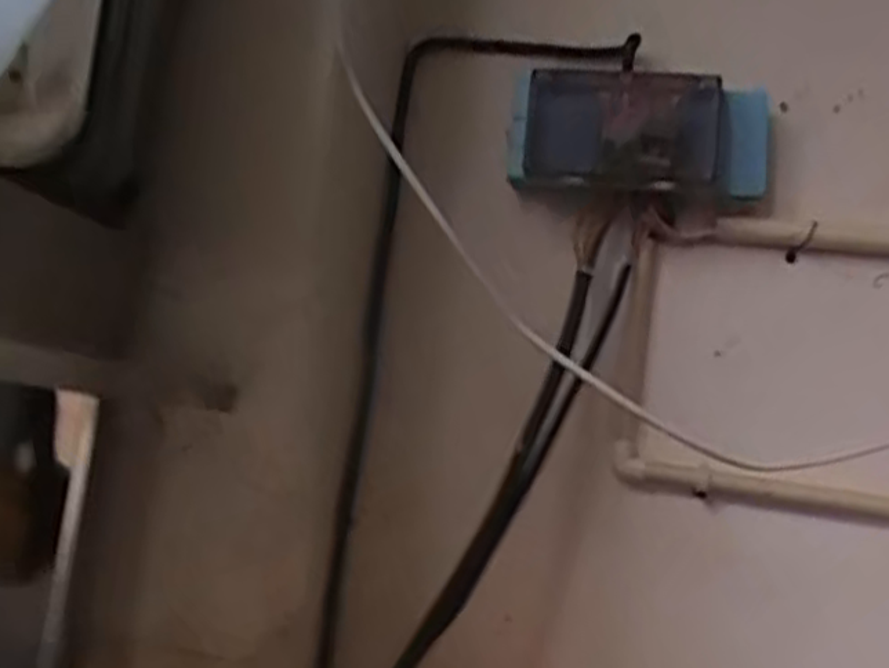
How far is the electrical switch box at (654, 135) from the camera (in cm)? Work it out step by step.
Opposite edges: (510, 125), (768, 139)
Physical span: about 25.6 cm
Apparent span = sqrt((768 - 510)^2 + (139 - 125)^2) = 258 px
Focal length: about 930 px
Depth = focal length * physical span / apparent span = 930 * 25.6 / 258 = 92.3 cm
